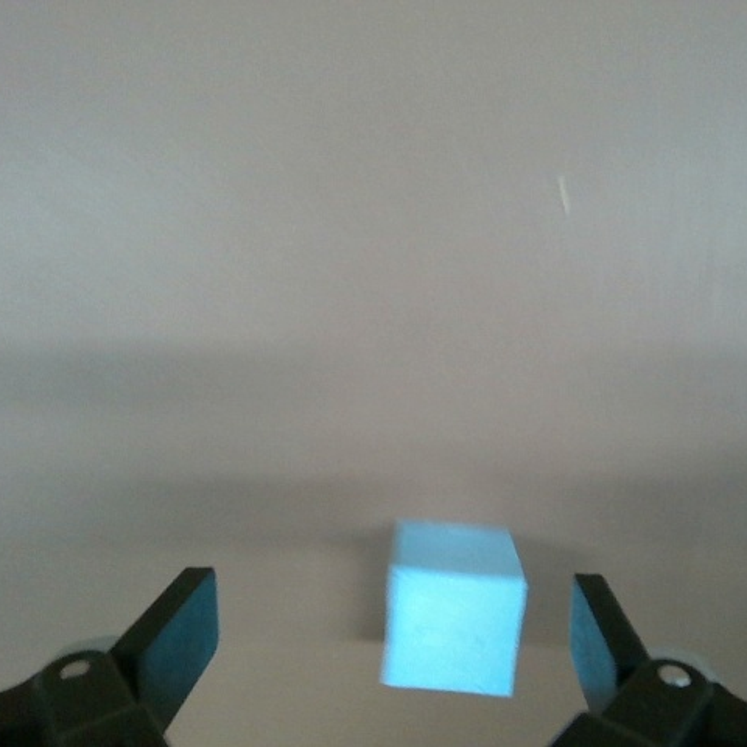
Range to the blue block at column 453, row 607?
Estimated at 27.5 cm.
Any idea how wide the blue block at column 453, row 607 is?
Looks like 6.4 cm.
